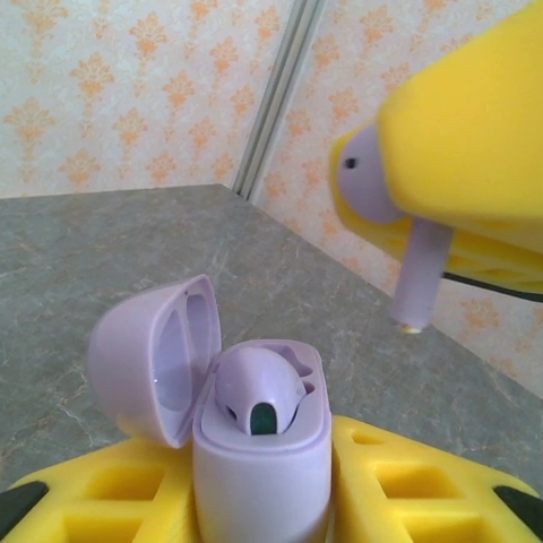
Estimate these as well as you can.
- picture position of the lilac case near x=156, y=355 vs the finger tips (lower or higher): higher
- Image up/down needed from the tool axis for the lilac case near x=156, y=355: up
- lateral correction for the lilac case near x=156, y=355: left
